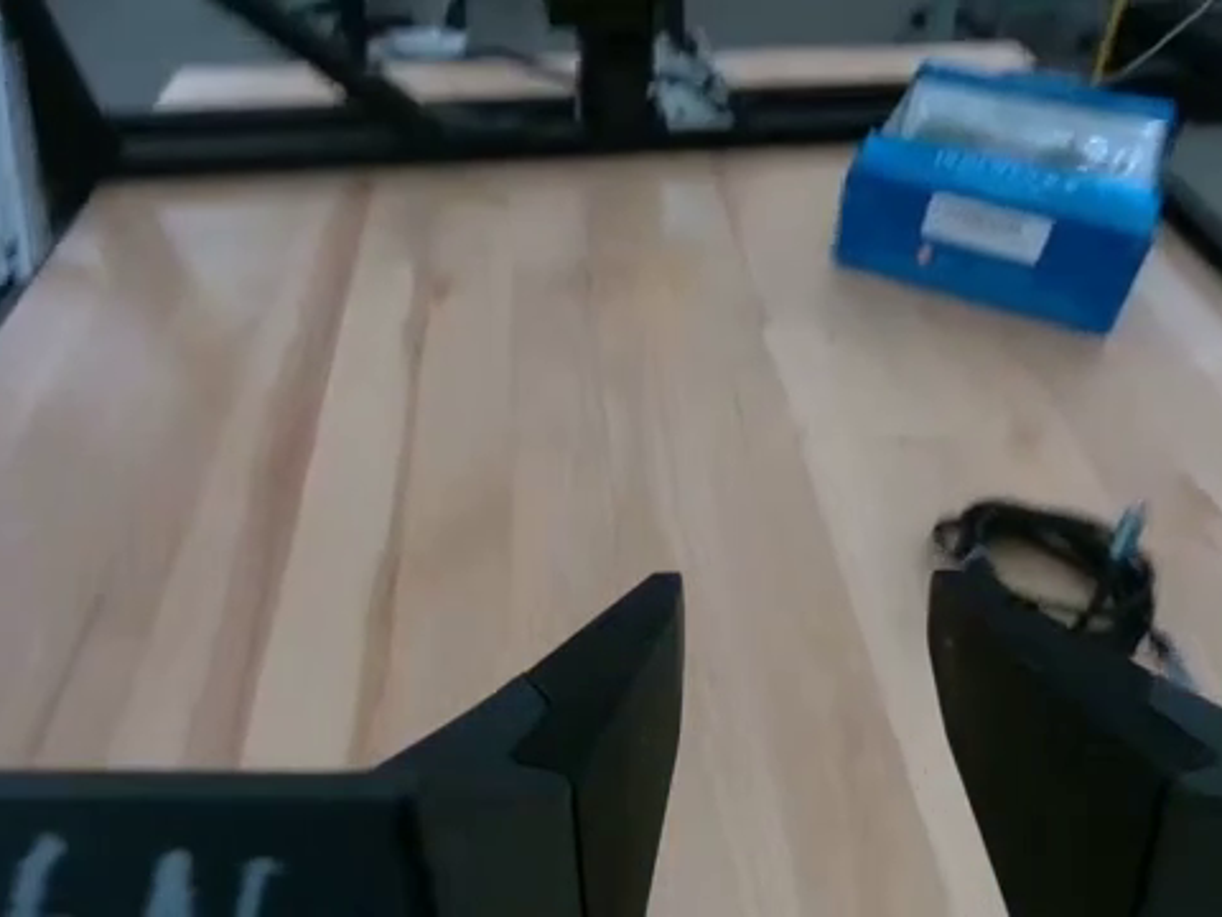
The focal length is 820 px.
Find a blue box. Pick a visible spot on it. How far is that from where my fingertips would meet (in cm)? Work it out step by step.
Where the fingertips would meet: pixel (796, 602), depth ≈ 10.9 cm
Blue box: pixel (1001, 207), depth ≈ 43.8 cm
Ahead = object depth − fingertip depth = 43.8 − 10.9 = 32.9 cm
Right of the fingertips ≈ 14.2 cm
Down from the fingertips ≈ -15.5 cm
Straight-line distance = √(ahead² + right² + down²) = √(32.9² + 14.2² + (-15.5)²) = 39.0 cm
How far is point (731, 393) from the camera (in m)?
0.42
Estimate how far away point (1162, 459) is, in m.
0.40
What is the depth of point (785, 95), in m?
0.62
